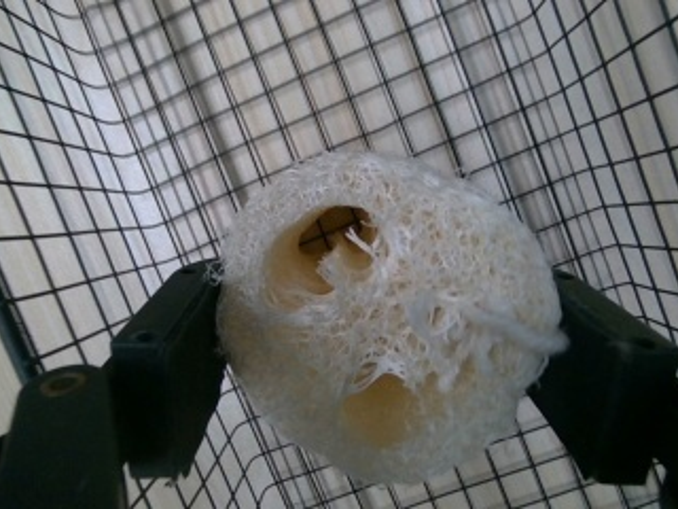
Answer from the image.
1. Looking at this photo, what's the depth of the creamy-white loofah at pixel (384, 323)? In metres, please. Answer in a sentence.
Measured from the camera, the creamy-white loofah at pixel (384, 323) is 0.070 m away.
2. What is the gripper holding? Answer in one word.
Loofah
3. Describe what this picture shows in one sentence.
A black gripper holds a creamy-white, fibrous loofah with holes in its end above a black wire mesh basket.
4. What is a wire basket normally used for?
A wire basket is normally used for holding, storing or carrying things.
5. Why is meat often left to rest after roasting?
Resting lets the juices settle back through the meat so it stays moist when cut.
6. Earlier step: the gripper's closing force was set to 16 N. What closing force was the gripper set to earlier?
The gripper's closing force was set to 16 N.
